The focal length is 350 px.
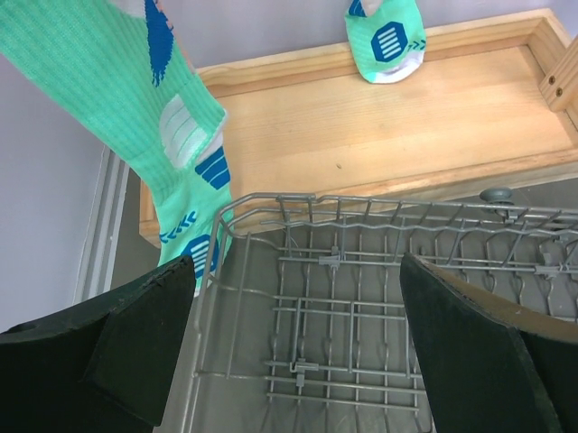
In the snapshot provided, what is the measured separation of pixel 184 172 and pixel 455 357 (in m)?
0.24

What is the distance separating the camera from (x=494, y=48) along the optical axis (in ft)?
1.67

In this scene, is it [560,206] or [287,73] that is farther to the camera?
[287,73]

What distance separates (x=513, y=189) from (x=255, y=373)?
375 millimetres

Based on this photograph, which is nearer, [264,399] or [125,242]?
[264,399]

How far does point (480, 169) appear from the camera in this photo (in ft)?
1.28

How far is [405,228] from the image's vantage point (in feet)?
1.18

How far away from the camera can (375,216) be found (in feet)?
1.36

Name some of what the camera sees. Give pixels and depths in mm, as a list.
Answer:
- green sock [153, 117]: 223 mm

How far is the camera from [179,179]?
279 millimetres

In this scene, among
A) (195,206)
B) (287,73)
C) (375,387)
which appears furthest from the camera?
(287,73)

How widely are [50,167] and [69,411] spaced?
1.479 feet

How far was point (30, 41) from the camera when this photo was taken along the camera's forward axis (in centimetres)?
14.6

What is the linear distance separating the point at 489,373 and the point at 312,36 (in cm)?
51.1

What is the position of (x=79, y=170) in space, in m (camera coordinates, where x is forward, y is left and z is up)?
(0.483, 0.295, 0.065)

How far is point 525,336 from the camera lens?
0.217 ft

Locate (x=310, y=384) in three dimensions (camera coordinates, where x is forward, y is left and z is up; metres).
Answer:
(0.361, -0.017, -0.172)

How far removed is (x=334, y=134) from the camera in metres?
0.48
